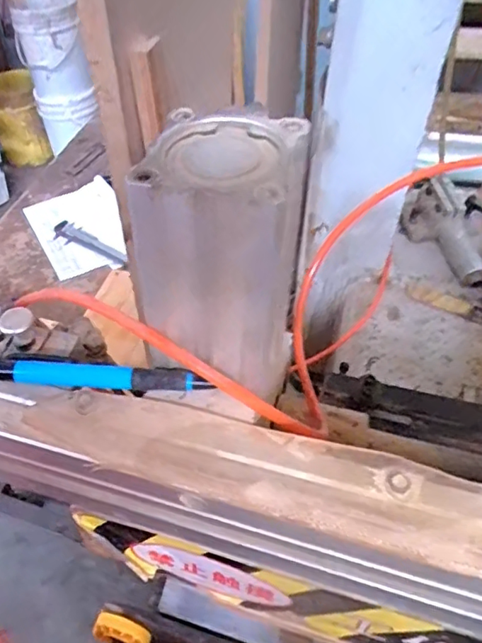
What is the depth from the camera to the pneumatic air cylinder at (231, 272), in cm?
27.1
